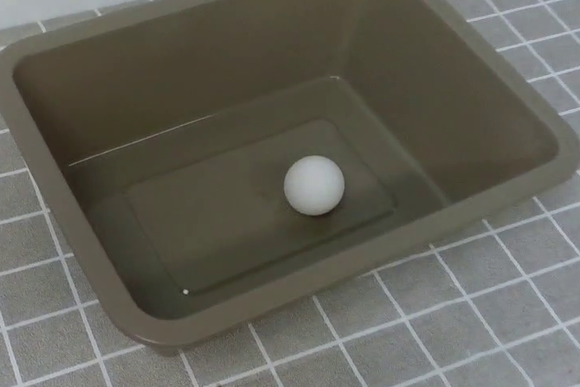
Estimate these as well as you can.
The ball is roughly 39 mm across.
